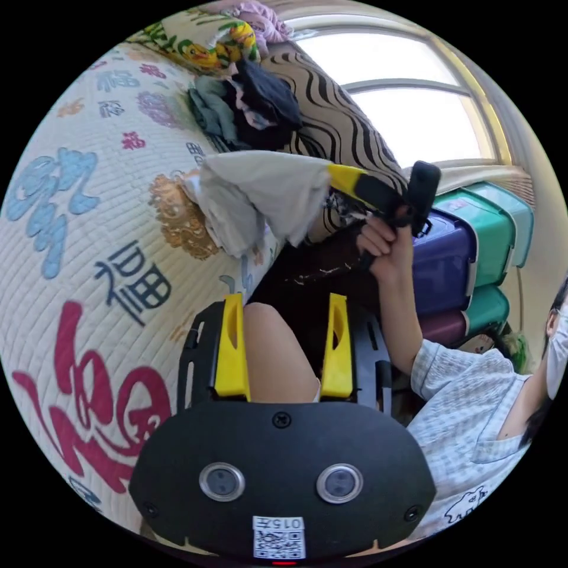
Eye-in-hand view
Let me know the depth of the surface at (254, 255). 48.4 cm.
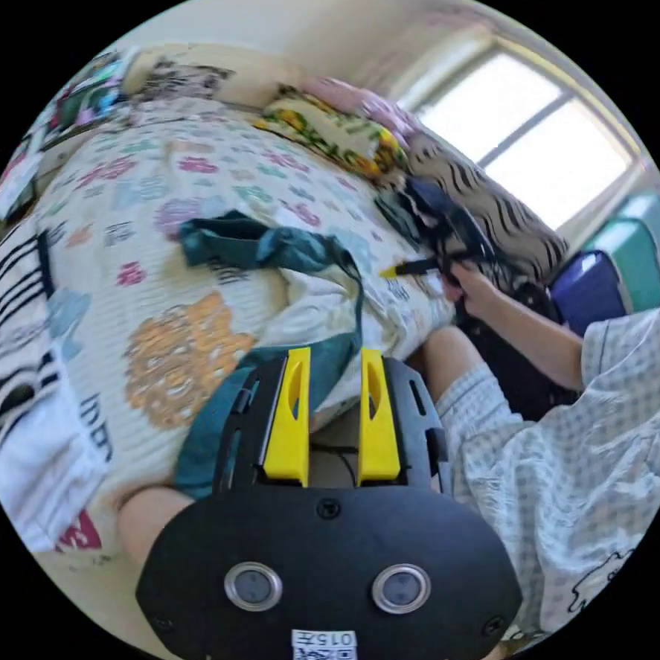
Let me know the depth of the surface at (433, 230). 110.5 cm.
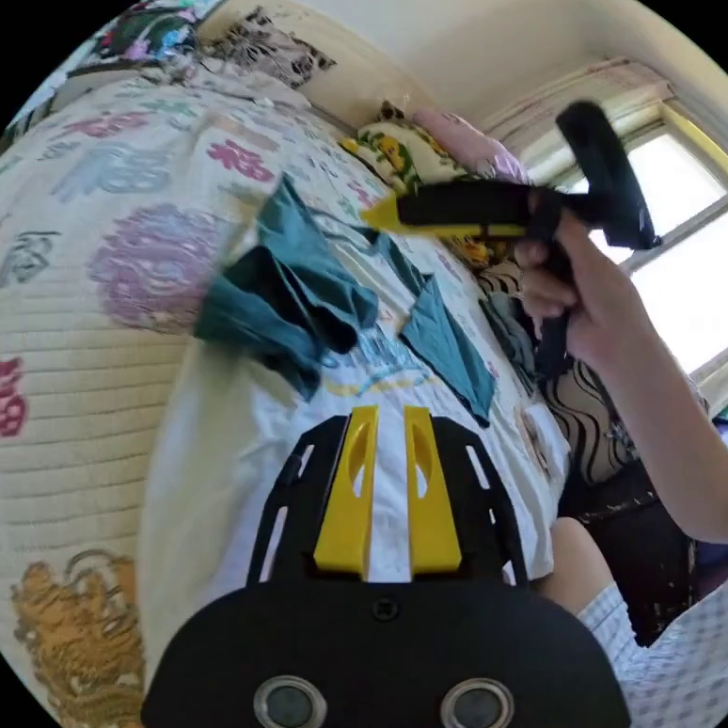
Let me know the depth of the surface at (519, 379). 92.7 cm.
